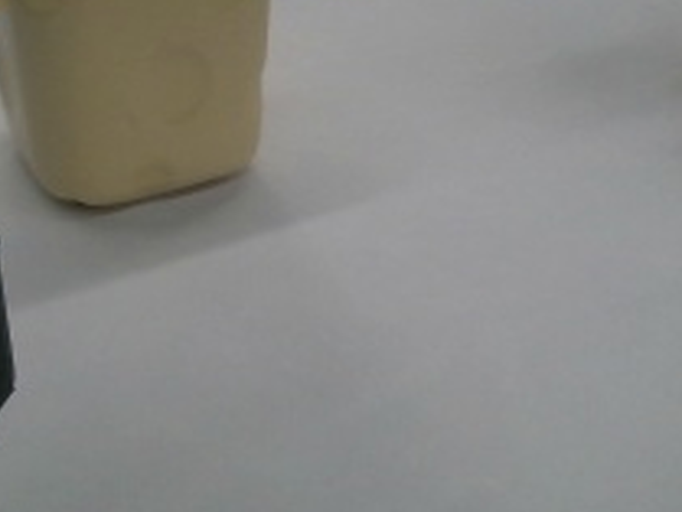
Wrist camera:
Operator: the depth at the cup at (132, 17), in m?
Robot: ~0.200 m
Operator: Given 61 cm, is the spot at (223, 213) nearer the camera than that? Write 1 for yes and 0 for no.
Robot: 1
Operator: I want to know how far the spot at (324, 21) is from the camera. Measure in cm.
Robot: ~40.9 cm
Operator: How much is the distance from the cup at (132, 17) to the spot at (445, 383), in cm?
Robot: ~13.8 cm
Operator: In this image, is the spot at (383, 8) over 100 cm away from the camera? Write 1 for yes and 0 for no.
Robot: 0
